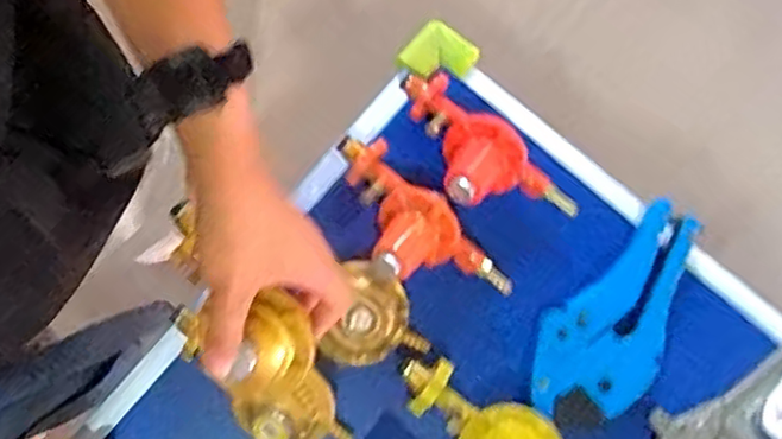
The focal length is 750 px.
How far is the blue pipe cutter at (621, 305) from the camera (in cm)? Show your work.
Edges: (664, 200), (604, 418)
Actual size across the line of sight ≈ 19.0 cm
Size in pixels = √((664 − 604)² + (418 − 200)²) = 226 px
Distance from the camera = focal length × actual size / size in pixels = 750 × 19.0 / 226 = 63.1 cm
